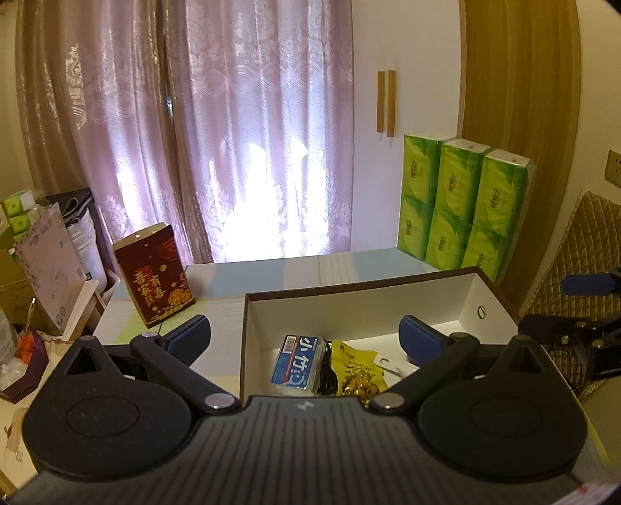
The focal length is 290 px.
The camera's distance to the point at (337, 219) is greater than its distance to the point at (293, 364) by 45.8 in.
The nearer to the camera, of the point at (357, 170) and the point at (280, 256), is the point at (357, 170).
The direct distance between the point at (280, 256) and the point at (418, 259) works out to 42.4 in.
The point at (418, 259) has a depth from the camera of 23.7 in.
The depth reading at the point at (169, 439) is 1.7 in.
